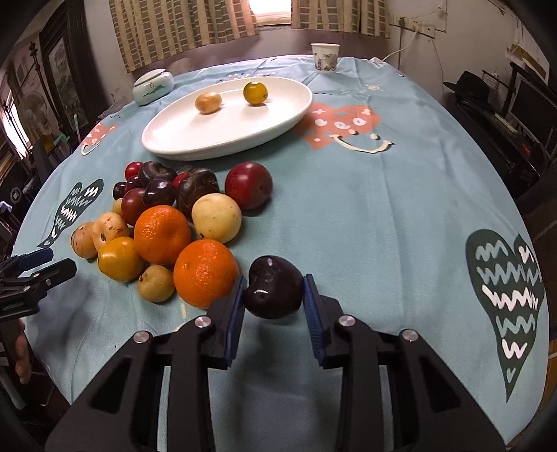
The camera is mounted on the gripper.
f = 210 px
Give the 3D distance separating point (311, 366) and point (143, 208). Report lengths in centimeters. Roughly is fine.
Approximately 18 centimeters.
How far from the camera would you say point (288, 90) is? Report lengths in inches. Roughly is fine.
Approximately 12 inches.
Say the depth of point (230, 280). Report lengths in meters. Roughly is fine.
Approximately 0.12 meters.
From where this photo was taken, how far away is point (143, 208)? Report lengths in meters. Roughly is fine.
Approximately 0.17 meters.
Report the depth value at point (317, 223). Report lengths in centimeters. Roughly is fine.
Approximately 17 centimeters.
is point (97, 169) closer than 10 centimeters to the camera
No.
